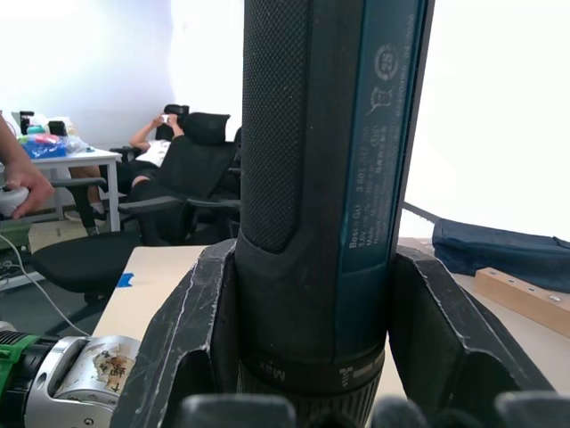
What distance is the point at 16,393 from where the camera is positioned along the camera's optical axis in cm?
20.6

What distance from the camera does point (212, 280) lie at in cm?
6.8

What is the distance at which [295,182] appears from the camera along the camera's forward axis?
0.061 meters

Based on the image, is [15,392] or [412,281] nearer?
[412,281]

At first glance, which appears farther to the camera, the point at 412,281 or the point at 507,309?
the point at 507,309

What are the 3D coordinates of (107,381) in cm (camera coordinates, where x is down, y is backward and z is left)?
(10.5, -21.4, 11.1)

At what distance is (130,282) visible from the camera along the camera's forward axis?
19.64 inches

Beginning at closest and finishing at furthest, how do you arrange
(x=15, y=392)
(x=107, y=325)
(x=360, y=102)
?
1. (x=360, y=102)
2. (x=15, y=392)
3. (x=107, y=325)

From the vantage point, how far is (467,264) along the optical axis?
59.1cm

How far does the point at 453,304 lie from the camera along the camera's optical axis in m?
0.062

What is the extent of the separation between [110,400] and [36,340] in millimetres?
70

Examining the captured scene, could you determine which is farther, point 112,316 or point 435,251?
point 435,251

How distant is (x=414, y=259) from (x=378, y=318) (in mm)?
15

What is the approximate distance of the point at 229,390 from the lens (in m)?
0.063

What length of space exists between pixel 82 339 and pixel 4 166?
2.080 feet

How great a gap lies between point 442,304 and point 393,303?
0.063 feet

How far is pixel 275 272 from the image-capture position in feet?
0.223

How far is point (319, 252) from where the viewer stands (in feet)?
0.208

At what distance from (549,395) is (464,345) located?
0.039 feet

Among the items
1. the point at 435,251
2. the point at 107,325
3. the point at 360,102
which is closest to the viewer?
the point at 360,102

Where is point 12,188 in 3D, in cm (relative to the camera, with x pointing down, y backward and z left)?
(-4.2, -61.4, 48.6)

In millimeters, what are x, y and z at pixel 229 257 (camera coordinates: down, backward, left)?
(10, -78, 13)
